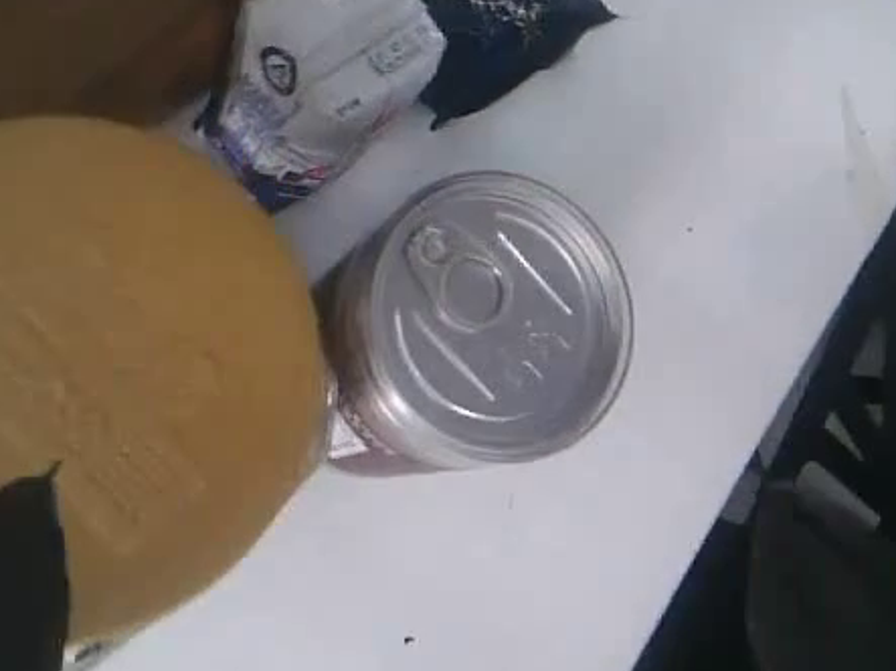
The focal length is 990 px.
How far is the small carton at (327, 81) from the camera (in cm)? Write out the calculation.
True span ~ 5.3 cm
Edges: (252, 1), (378, 135)
Span in pixels = sqrt((378 - 252)**2 + (135 - 1)**2) = 184 px
Distance from the camera = focal length * true span / span in pixels = 990 * 5.3 / 184 = 28.5 cm
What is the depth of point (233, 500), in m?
0.179
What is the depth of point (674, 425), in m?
0.393
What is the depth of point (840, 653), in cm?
10.1
